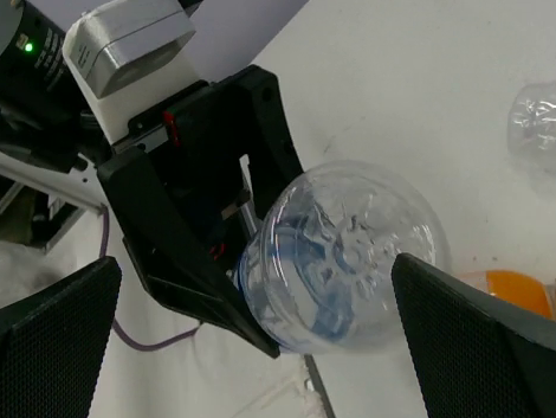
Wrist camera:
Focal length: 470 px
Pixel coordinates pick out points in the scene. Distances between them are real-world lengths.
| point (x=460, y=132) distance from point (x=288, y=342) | 304 millimetres |
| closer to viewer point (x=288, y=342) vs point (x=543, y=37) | Point (x=288, y=342) |
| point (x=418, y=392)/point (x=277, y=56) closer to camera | Point (x=418, y=392) |
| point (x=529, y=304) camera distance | 298 millimetres |
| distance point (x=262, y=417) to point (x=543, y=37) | 438 millimetres |
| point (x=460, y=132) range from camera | 435 millimetres |
